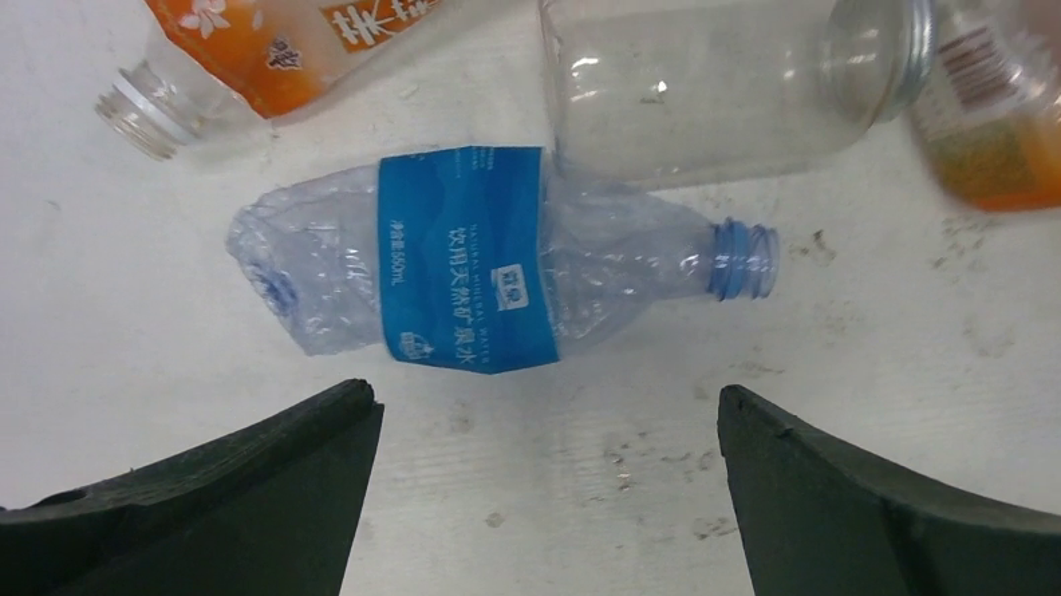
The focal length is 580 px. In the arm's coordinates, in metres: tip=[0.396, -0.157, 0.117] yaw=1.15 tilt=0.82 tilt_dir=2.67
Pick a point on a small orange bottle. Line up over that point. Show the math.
Small orange bottle: at (1024, 110)
Going straight down, the gripper lands at: (543, 363)
Offset right in the picture ≈ 0.164 m
Offset up in the picture ≈ 0.088 m
Picture right, in the arm's axes = (cos(yaw), sin(yaw)) = (cos(1.15), sin(1.15)) = (0.408, 0.913)
Picture up, in the arm's axes = (-sin(yaw), cos(yaw)) = (-0.913, 0.408)
Move = offset right * picture right + offset up * picture up = 0.164 * (0.408, 0.913) + 0.088 * (-0.913, 0.408) = (-0.013, 0.186) m
New position = tip + move = (0.396, -0.157) + (-0.013, 0.186) = (0.383, 0.029) m
Length of the move = sqrt((-0.013)^2 + 0.186^2) = 0.186 m
Lined up before the move (within 0.02 m)? 0.186 >= 0.02, so no
